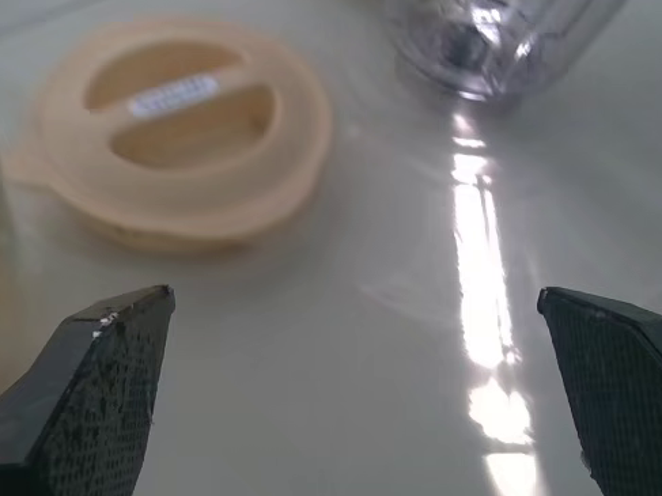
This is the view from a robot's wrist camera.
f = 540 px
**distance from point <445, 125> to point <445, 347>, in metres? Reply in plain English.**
That's roughly 0.125 m.

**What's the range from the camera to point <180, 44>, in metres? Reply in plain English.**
Maybe 0.245 m.

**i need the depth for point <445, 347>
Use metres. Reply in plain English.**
About 0.212 m.

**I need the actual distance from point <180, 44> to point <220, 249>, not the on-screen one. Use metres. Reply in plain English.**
Approximately 0.101 m.

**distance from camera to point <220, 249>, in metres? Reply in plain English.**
0.221 m, roughly.

